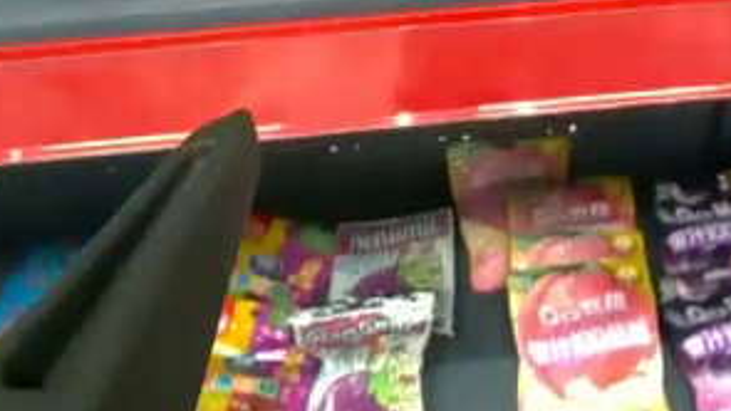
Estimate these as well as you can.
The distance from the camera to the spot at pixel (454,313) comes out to 679 millimeters.
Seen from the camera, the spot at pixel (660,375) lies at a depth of 591 millimeters.
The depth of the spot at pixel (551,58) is 279 millimeters.
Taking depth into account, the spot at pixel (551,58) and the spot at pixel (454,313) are 425 millimeters apart.
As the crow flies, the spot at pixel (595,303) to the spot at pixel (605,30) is 385 millimeters.
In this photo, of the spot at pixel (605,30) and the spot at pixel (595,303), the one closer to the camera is the spot at pixel (605,30).
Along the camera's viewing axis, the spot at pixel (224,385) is 657 millimeters out.
